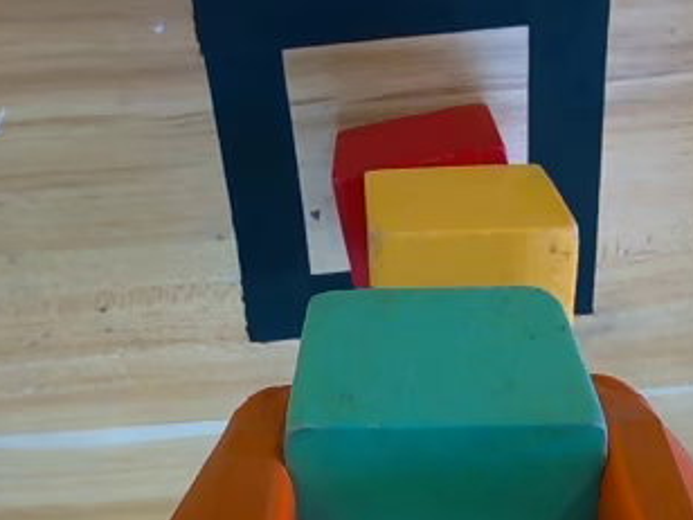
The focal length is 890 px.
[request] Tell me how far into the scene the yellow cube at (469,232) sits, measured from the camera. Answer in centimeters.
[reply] about 16.0 centimeters
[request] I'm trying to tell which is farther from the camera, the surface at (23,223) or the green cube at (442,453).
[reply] the surface at (23,223)
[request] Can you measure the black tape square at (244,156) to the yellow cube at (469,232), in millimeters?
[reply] about 99 millimeters
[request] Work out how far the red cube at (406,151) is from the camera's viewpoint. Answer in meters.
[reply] about 0.217 meters
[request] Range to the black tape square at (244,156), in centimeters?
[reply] about 24.3 centimeters
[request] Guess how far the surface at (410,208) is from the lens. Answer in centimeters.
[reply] about 17.0 centimeters
